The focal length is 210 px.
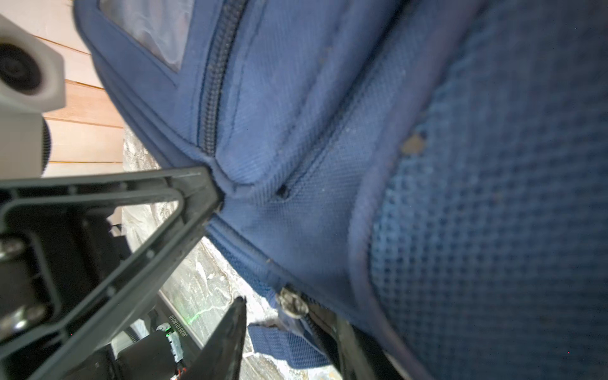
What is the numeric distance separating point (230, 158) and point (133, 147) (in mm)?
397

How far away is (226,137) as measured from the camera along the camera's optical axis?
0.249 feet

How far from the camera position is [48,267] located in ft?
0.24

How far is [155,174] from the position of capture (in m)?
0.08

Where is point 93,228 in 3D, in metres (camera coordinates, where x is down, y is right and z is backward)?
(0.018, -0.087, -0.094)

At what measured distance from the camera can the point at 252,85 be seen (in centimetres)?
6.6

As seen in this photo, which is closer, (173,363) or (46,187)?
(46,187)

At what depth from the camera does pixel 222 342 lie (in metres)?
0.07

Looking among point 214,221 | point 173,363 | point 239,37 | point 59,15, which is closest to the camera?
point 239,37

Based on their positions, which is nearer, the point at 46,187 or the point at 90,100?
the point at 46,187

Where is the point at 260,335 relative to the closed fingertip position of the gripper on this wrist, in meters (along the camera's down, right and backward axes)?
(0.077, -0.025, -0.100)

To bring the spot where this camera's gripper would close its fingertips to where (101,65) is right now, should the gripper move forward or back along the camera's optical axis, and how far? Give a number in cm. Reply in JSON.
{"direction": "forward", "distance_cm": 2.4}

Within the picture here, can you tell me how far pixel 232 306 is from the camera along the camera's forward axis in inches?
3.33

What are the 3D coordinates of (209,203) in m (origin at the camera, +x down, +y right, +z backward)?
(0.006, -0.029, -0.078)

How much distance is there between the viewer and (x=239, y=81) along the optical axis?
0.07m

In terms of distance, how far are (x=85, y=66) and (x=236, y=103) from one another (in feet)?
1.64

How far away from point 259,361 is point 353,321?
20.3 cm

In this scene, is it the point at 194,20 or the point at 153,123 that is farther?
the point at 153,123

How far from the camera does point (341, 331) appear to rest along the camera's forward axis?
78 mm

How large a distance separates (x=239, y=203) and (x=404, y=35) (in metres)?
0.07

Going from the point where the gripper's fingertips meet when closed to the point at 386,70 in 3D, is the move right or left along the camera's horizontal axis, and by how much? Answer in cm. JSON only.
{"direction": "right", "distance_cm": 2.2}

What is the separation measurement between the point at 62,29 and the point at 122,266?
1.645ft

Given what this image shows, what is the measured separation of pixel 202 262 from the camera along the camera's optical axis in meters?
0.27

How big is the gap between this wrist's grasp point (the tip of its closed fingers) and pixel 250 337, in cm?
15.4

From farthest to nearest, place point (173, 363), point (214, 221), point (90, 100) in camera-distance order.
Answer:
point (90, 100) > point (173, 363) > point (214, 221)

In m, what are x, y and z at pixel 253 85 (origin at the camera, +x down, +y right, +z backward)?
(-0.029, -0.011, -0.066)

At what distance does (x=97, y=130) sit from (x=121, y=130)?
39 millimetres
